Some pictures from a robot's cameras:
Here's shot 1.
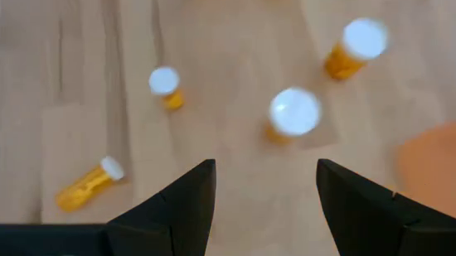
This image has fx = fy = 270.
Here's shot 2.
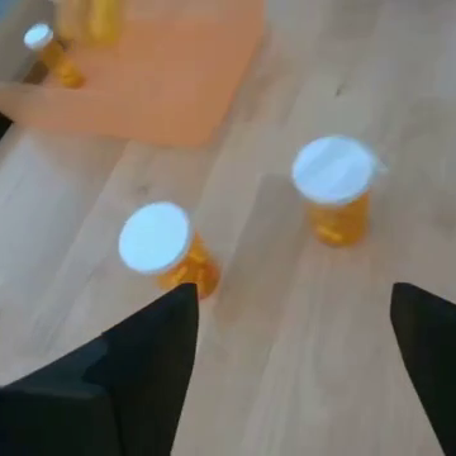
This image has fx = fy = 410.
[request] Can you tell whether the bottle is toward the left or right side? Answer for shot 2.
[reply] Left.
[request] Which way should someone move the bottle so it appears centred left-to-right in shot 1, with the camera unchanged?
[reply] Right.
